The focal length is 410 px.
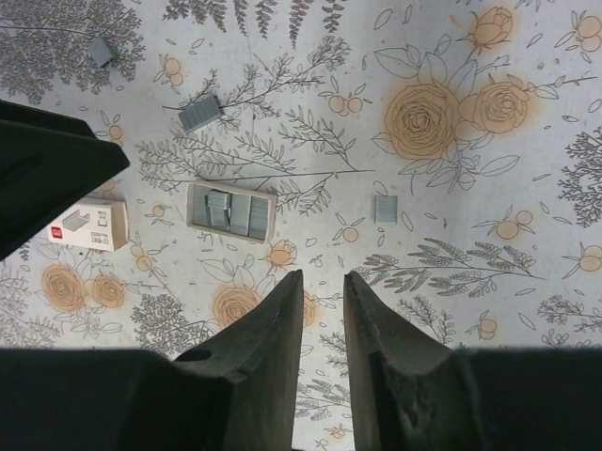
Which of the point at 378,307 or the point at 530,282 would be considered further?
the point at 530,282

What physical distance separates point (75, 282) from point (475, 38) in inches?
12.53

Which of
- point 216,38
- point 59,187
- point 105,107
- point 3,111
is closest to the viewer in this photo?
point 59,187

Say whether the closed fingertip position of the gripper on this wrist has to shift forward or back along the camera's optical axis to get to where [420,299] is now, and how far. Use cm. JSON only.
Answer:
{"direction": "forward", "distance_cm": 9.7}

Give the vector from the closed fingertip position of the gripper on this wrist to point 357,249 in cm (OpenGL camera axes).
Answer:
(2.7, 0.5, -10.0)

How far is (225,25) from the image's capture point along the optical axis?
0.239 m

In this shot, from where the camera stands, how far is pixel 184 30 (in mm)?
247

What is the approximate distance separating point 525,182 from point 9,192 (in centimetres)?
24.3

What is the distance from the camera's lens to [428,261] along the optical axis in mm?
239

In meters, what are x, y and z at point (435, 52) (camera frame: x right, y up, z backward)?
(0.071, 0.092, -0.211)

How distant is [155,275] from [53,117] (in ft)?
0.398

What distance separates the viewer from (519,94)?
20.4 cm

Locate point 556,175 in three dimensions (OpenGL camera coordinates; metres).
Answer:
(0.136, 0.027, -0.208)

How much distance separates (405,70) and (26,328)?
1.163 feet

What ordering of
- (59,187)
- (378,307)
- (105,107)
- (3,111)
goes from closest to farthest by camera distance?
1. (378,307)
2. (59,187)
3. (3,111)
4. (105,107)

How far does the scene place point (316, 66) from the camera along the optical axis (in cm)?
23.0

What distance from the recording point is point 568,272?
21.8cm

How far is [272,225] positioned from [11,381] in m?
0.226

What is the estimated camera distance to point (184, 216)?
0.913ft

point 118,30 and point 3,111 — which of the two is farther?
point 118,30

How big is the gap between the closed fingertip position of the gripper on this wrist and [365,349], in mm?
70

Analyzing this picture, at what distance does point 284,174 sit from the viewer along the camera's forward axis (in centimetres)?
25.1

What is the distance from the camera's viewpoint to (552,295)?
22.3cm

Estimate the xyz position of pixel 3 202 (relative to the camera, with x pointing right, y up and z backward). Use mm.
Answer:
(-119, 9, -169)

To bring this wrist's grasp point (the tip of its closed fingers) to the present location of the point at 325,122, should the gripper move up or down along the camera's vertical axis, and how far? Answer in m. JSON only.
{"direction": "up", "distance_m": 0.080}

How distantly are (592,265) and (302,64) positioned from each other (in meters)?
0.197

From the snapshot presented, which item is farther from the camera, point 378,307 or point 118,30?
point 118,30
